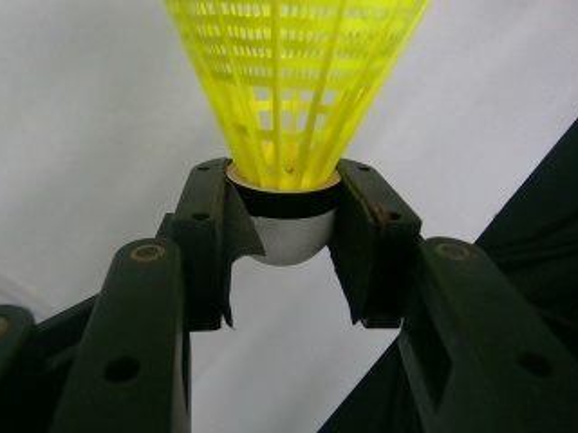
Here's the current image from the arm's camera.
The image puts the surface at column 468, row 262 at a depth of 7.7 cm.
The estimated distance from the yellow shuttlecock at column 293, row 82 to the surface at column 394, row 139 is 12.2 cm.
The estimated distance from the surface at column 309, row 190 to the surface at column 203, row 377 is 12.5 cm.
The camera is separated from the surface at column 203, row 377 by 17.9 cm.
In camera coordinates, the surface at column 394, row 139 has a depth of 18.9 cm.
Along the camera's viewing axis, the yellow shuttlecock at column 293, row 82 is 7.8 cm out.
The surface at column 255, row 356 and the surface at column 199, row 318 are 11.2 cm apart.
